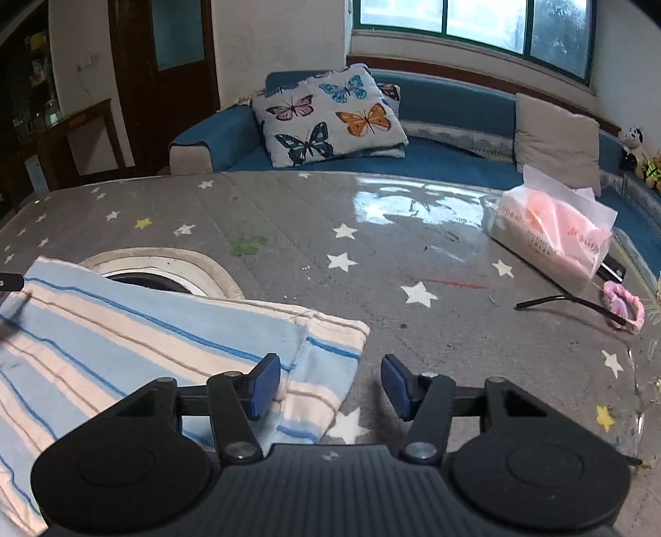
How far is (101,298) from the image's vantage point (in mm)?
233

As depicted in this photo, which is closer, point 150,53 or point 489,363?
point 489,363

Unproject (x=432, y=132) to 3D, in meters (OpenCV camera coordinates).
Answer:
(0.549, -0.828, 1.429)

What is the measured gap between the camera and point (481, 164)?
130.9cm

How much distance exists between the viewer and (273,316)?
0.720 ft

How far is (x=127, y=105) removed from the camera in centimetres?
162.0

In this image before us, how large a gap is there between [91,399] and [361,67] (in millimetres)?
1596

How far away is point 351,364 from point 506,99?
173.8 centimetres

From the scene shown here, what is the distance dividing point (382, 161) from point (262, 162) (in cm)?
51.6

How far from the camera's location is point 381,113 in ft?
3.935

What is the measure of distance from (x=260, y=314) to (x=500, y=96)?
1.738 metres

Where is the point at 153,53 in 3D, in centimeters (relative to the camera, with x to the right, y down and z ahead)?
(-133.8, -178.7, 154.0)

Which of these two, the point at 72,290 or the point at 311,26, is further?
the point at 311,26

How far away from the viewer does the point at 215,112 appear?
1.655 meters

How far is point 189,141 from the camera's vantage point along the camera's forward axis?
100.4 centimetres

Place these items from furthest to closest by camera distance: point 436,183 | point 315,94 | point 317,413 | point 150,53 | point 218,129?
point 150,53, point 315,94, point 218,129, point 436,183, point 317,413

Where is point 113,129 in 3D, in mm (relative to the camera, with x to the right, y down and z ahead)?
(-1682, -1234, 1723)

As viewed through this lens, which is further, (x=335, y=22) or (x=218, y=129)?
(x=335, y=22)

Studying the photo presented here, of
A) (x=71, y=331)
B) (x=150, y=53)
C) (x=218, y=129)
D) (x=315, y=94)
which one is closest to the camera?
(x=71, y=331)

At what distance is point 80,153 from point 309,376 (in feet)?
9.951

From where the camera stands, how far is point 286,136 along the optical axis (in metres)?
1.185

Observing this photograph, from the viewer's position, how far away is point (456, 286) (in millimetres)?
243

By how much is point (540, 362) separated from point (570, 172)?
1.682m
